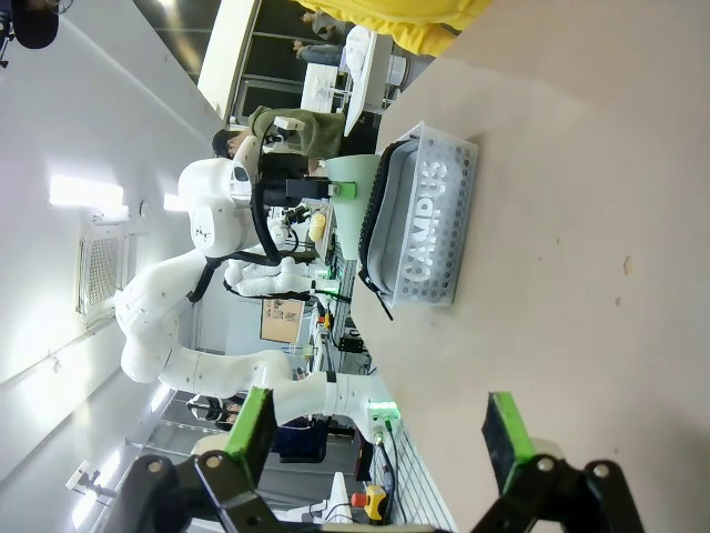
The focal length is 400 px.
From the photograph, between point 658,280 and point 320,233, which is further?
point 320,233

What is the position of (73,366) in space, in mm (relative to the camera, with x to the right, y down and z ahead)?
(-2490, 795, 3020)

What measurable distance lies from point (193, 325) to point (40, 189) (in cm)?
318.1

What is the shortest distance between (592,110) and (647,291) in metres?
0.142

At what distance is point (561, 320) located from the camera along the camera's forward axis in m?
0.292

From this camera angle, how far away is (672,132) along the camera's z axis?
0.538 ft

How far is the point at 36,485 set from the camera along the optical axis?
226.5 cm

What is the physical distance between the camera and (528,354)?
0.345 metres

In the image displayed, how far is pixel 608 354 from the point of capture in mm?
229

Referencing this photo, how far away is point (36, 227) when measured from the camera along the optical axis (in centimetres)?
255.8

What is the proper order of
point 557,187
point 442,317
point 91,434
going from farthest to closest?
point 91,434 > point 442,317 > point 557,187

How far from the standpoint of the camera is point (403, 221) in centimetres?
47.2

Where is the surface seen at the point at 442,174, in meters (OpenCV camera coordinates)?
(0.106, -0.118, 0.441)

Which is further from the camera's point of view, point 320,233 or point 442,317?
point 320,233

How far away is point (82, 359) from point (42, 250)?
110.1 centimetres

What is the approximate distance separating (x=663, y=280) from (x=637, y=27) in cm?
16.4

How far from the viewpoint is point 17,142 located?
2.191 meters

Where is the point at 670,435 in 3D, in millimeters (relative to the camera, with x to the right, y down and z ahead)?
(176, 86, 158)

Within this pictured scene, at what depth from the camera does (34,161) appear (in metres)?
2.438

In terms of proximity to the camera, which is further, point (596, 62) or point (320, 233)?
point (320, 233)

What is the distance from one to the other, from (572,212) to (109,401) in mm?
4451

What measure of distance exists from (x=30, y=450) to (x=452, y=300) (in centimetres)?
344.6

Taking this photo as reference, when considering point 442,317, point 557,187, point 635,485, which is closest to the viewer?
point 635,485
